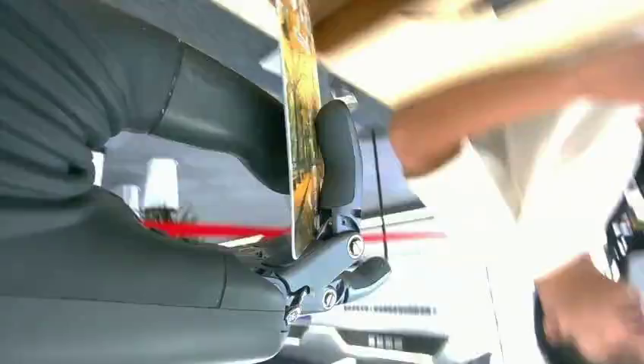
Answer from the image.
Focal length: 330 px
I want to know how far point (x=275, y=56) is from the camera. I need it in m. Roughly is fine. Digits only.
1.5
